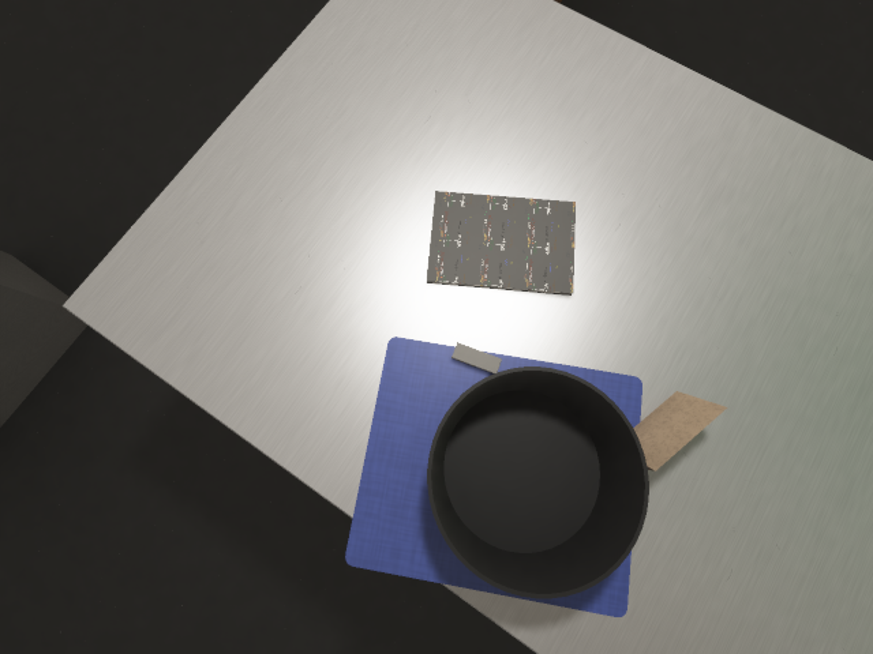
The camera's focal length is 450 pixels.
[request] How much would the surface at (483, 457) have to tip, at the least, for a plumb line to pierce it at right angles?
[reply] 0 deg
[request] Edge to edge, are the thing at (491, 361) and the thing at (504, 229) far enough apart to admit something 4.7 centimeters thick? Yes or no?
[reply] yes
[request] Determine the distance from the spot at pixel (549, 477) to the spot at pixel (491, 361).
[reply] 16.4 centimeters
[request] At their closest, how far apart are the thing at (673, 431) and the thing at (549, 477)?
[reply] 1.9 centimeters
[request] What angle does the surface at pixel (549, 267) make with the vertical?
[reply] 90 deg
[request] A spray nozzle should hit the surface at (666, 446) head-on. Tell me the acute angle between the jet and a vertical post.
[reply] 66 deg
